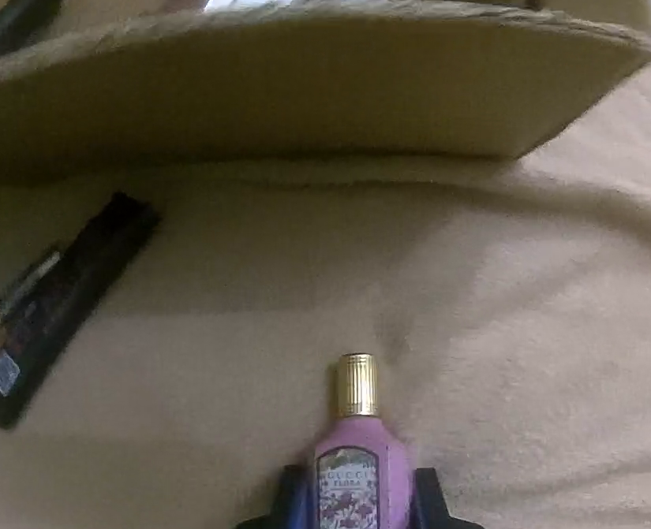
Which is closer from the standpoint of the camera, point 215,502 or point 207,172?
point 215,502

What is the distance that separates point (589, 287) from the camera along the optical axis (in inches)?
4.92

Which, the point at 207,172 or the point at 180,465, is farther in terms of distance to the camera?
the point at 207,172

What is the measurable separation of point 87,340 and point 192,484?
0.054 m

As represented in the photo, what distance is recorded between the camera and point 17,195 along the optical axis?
6.05 inches

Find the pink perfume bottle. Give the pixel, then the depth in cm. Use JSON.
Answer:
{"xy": [363, 508], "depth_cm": 9.4}

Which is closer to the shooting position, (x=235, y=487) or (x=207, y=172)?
(x=235, y=487)

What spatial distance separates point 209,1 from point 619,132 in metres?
0.151

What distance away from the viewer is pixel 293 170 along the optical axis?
0.140m

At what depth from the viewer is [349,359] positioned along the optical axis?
0.392ft

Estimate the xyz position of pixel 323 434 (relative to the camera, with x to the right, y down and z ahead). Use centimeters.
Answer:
(-0.1, 4.3, 11.8)

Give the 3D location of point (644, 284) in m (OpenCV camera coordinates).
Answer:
(0.095, 0.002, 0.123)

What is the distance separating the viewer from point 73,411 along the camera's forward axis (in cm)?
12.6

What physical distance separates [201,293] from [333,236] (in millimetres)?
40

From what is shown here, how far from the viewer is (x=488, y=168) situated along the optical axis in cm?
13.4

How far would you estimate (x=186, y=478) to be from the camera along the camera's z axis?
0.385 feet

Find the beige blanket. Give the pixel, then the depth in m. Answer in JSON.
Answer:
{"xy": [641, 366], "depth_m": 0.115}

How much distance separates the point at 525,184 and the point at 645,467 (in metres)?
0.089

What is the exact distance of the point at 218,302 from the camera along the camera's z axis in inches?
5.23
